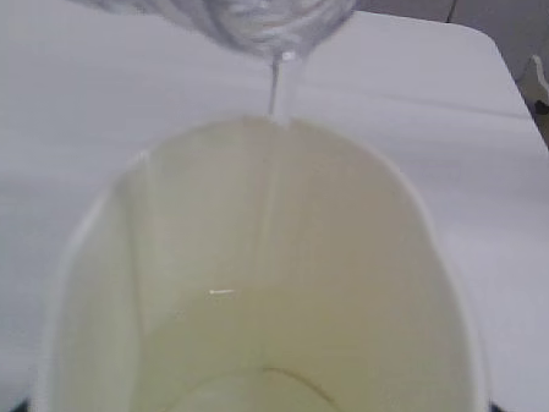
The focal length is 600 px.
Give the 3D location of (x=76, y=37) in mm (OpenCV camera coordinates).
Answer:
(-140, -119, 422)

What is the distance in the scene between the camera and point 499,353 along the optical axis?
246mm

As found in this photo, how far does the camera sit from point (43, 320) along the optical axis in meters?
0.226

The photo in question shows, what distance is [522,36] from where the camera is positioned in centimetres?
188.7

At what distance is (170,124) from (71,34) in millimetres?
133

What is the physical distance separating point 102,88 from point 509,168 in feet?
0.816

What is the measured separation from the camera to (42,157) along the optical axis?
0.307 metres

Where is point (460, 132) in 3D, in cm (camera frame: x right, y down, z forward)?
(11.6, -4.6, 38.5)

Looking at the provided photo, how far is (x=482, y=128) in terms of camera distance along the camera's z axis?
1.289 ft

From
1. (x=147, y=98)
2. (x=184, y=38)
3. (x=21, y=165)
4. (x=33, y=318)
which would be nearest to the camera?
(x=33, y=318)

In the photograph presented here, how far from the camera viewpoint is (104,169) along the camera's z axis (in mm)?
306

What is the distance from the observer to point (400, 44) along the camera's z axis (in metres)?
0.484

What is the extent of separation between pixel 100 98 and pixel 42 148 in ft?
0.204

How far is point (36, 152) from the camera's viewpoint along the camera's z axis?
310mm

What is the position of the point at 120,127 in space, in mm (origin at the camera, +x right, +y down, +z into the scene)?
(-88, -45, 339)

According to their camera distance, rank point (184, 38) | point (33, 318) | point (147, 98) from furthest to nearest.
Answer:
point (184, 38), point (147, 98), point (33, 318)

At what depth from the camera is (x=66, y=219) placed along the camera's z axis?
27.2 cm

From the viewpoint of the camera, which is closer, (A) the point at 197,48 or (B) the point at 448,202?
(B) the point at 448,202

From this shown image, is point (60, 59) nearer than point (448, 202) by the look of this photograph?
No

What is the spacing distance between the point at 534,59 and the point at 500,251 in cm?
183.6

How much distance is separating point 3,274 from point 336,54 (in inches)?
11.85

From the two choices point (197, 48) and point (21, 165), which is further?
point (197, 48)

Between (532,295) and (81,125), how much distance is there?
246 millimetres
